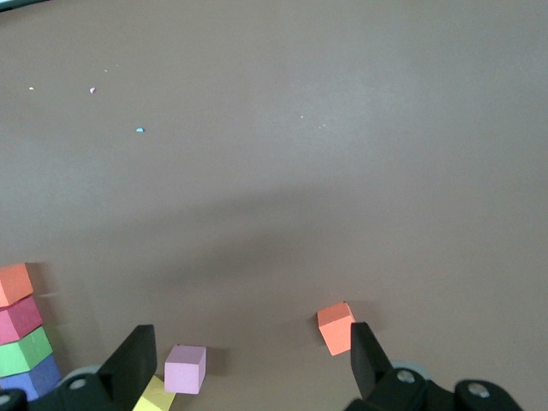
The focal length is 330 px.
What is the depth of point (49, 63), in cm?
57.9
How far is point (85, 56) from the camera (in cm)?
57.4
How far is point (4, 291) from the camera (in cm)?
58.9
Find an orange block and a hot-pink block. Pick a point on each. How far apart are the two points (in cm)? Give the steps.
Orange block: at (336, 318), depth ≈ 57.9 cm
Hot-pink block: at (20, 317), depth ≈ 61.5 cm
Offset across the image ≈ 58.5 cm
Depth offset = 61.5 − 57.9 = 3.6 cm
Total distance = √(offset across the image² + depth offset²) = √(58.5² + 3.6²) = 58.6 cm
